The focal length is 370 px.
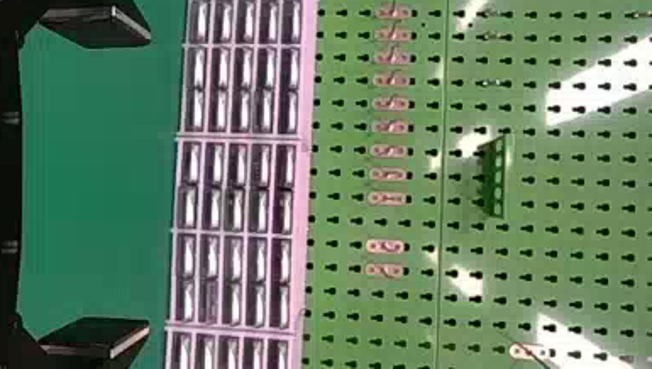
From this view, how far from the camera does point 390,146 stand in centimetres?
76.2

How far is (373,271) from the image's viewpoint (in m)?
0.750

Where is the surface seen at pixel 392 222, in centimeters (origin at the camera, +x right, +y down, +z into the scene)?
(13.6, 7.8, 75.4)

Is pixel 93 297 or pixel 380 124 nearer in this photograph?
pixel 93 297

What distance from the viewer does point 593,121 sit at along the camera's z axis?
731 millimetres

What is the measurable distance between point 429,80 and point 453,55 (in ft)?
0.240

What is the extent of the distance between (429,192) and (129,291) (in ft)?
1.848

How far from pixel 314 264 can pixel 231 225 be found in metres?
0.216

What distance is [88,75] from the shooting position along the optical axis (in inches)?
17.65

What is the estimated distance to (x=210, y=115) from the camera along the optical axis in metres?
0.640

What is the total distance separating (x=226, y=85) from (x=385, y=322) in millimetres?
550

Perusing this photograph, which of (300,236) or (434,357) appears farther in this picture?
(434,357)

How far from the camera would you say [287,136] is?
2.037 feet

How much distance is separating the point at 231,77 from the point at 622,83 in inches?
30.42

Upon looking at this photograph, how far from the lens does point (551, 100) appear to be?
0.740m

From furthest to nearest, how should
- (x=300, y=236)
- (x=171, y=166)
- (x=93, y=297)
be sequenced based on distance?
(x=300, y=236) → (x=171, y=166) → (x=93, y=297)

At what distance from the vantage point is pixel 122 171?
511mm

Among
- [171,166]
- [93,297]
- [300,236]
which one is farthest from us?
[300,236]

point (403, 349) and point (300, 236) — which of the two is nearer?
point (300, 236)

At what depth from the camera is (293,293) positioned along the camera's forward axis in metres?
0.633

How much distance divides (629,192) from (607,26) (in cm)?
34.2

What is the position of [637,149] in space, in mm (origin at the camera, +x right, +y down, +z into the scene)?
(626, -70, 722)

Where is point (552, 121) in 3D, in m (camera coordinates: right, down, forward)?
(0.464, -0.130, 0.738)
